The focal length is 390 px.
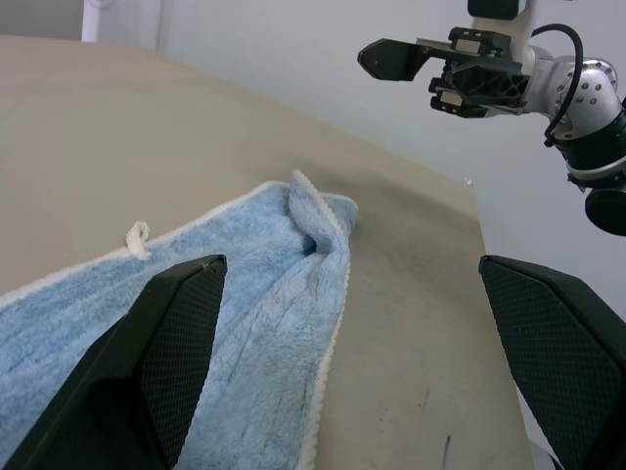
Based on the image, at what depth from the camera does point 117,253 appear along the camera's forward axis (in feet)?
0.764

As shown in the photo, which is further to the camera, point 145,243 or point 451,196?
point 451,196

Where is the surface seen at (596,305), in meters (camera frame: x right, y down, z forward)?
(0.051, 0.013, 0.069)

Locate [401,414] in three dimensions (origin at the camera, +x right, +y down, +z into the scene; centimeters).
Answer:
(4.9, 9.9, 21.3)

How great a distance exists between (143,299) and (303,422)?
0.139 meters

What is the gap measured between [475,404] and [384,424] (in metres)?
0.073

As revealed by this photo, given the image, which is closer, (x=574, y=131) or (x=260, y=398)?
(x=260, y=398)

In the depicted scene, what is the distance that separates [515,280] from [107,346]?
8.3 cm

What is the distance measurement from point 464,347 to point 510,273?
0.710ft

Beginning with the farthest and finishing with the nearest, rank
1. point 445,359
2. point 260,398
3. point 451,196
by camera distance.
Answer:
point 451,196 > point 445,359 > point 260,398

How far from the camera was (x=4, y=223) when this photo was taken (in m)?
0.225

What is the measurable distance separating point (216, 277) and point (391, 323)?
0.202 meters

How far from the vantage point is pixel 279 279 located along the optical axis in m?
0.261

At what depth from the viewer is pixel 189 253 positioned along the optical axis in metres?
0.255

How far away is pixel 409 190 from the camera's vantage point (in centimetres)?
53.0

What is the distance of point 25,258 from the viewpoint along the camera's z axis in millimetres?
209

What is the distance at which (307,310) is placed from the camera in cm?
24.5

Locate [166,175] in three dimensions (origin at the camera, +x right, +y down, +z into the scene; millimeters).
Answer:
(-127, -53, 334)

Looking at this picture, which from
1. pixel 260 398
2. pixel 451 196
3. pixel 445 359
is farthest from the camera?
pixel 451 196

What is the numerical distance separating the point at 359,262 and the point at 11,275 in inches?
9.18

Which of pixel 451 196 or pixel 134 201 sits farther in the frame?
pixel 451 196

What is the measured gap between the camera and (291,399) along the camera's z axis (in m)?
0.190

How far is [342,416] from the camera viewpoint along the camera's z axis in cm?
19.8
